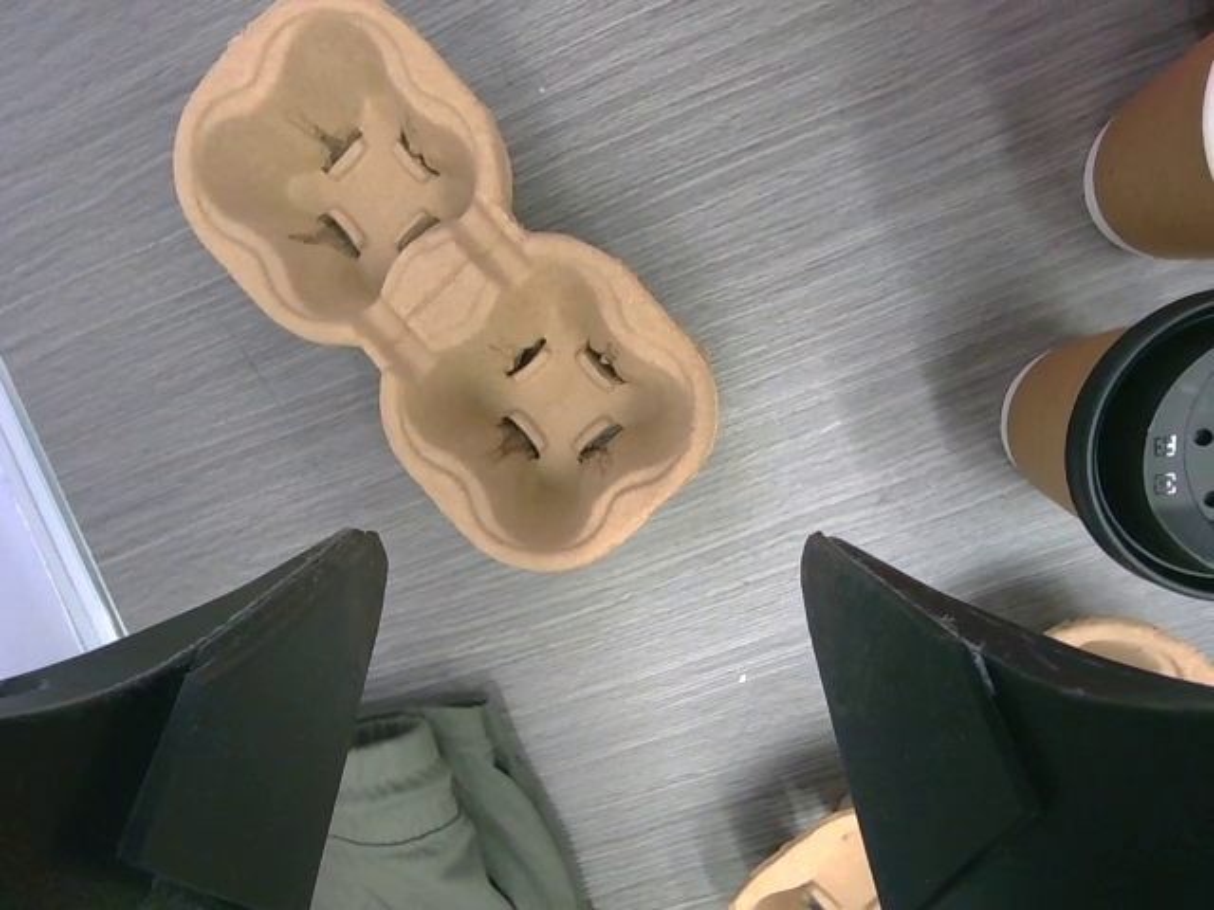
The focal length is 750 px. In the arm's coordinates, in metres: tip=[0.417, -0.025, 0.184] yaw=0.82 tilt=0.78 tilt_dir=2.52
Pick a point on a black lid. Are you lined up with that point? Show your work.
Black lid: pixel (1140, 454)
Spot straight below the gripper: (635, 479)
Offset right in the image: about 0.138 m
Offset up in the image: about 0.014 m
Image right, in the arm's axes = (cos(yaw), sin(yaw)) = (cos(0.82), sin(0.82)) = (0.682, 0.731)
Image up, in the arm's axes = (-sin(yaw), cos(yaw)) = (-0.731, 0.682)
Move = offset right * image right + offset up * image up = 0.138 * (0.682, 0.731) + 0.014 * (-0.731, 0.682) = (0.084, 0.110) m
Goal = tip + move = (0.417, -0.025) + (0.084, 0.110) = (0.501, 0.085) m
Distance to move = sqrt(0.084^2 + 0.110^2) = 0.138 m
Lined up (within 0.02 m)? 0.138 >= 0.02, so no
